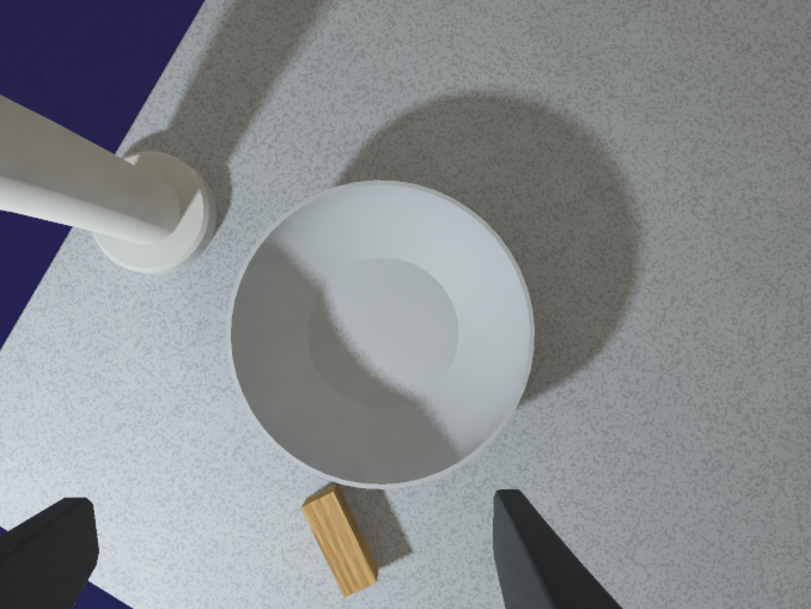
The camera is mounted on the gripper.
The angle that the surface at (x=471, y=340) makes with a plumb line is 58°.
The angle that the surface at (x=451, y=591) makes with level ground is 0°.
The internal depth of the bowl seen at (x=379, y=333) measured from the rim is 6 centimeters.
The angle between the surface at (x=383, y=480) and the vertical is 10°.
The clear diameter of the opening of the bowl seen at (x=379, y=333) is 19 centimeters.
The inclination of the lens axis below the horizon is 88°.
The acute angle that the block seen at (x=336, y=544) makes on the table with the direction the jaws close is 65°.
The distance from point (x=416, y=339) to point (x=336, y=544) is 16 centimeters.
